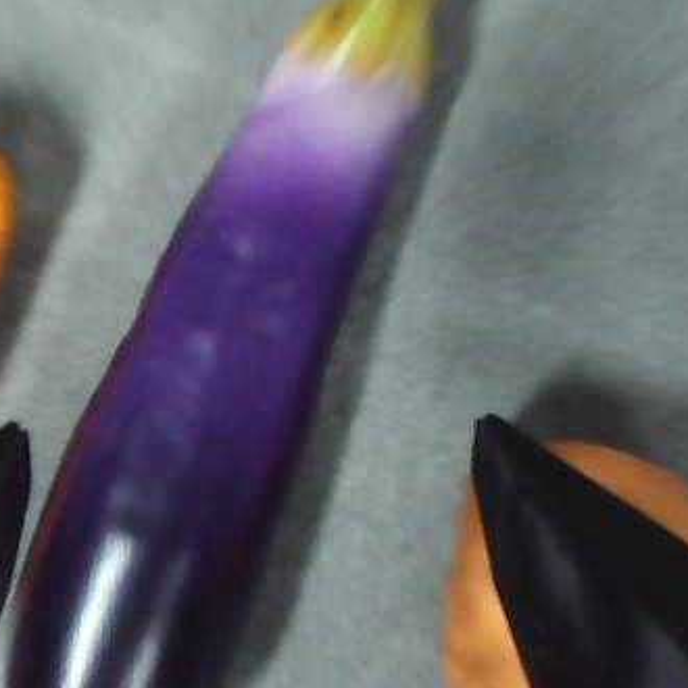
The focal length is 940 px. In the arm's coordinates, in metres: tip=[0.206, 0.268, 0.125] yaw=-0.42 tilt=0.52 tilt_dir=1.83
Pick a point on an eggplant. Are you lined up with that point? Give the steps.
Eggplant: at (234, 334)
Spot straight below the gripper: (398, 365)
Gap right in the picture ~ -0.023 m
Gap up in the picture ~ 0.010 m
Picture right, in the arm's axes = (cos(yaw), sin(yaw)) = (cos(-0.42), sin(-0.42)) = (0.913, -0.408)
Picture up, in the arm's axes = (-sin(yaw), cos(yaw)) = (0.408, 0.913)
Move = gap right * picture right + gap up * picture up = -0.023 * (0.913, -0.408) + 0.010 * (0.408, 0.913) = (-0.017, 0.019) m
Target = tip + move = (0.206, 0.268) + (-0.017, 0.019) = (0.189, 0.287) m
Length of the move = sqrt((-0.017)**2 + 0.019**2) = 0.025 m
Lined up (within 0.02 m)? 0.025 >= 0.02, so no
